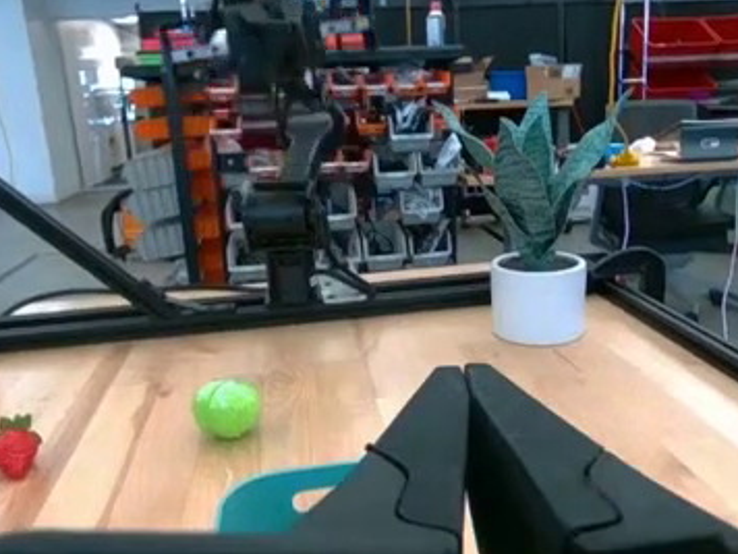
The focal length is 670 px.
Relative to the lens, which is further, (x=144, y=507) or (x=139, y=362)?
(x=139, y=362)

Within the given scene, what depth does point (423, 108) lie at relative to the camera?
231.5cm

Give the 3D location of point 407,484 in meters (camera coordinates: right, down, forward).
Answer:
(0.004, 0.020, 0.065)

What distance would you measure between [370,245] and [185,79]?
916 millimetres

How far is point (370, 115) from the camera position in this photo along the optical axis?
2.33 meters

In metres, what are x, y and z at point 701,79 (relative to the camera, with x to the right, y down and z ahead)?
(2.317, -1.371, 4.545)

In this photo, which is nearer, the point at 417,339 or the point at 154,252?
the point at 417,339

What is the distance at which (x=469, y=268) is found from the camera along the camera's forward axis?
2.872ft

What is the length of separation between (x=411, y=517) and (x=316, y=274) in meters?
0.74

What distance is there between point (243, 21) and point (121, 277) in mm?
321

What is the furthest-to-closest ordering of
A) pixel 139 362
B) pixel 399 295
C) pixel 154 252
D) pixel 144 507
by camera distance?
pixel 154 252 > pixel 399 295 > pixel 139 362 > pixel 144 507

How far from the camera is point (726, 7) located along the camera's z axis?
4759 millimetres

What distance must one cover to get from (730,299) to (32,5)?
4.95 metres

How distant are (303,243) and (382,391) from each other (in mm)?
230

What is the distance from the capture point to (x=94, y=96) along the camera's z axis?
5.13 metres

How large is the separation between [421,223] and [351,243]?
26.4cm

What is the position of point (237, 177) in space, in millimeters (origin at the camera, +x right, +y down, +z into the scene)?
(-487, -369, 2508)

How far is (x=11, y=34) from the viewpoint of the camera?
4881mm

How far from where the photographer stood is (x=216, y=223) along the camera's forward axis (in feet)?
8.73

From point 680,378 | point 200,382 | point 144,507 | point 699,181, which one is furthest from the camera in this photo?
point 699,181

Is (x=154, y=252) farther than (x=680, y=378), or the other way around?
(x=154, y=252)

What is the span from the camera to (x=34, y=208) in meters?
0.70

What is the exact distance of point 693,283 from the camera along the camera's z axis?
3.43 metres
